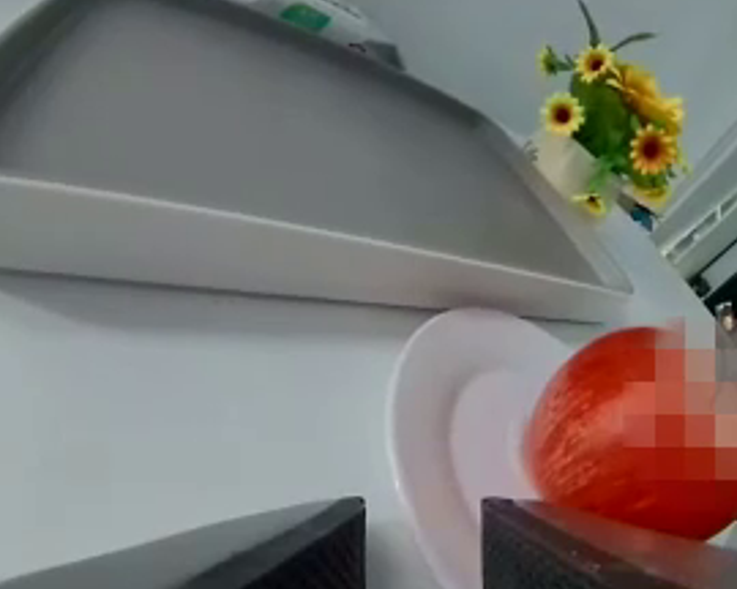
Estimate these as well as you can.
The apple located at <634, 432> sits 11.5 centimetres from the camera.
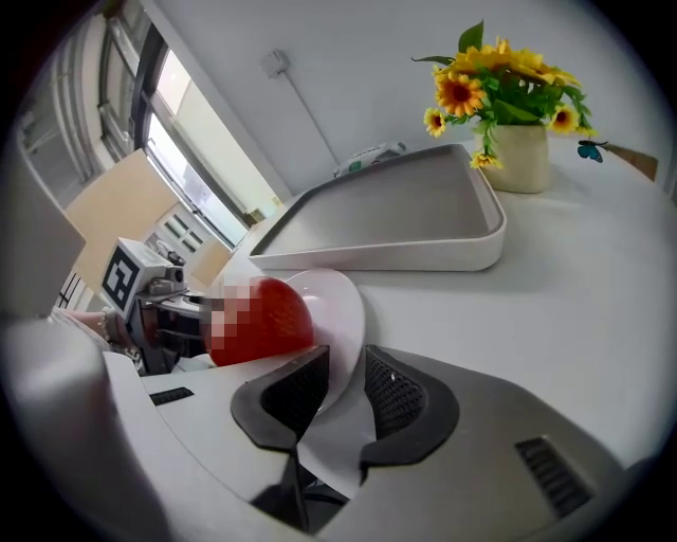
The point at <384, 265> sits 13.9 centimetres from the camera.
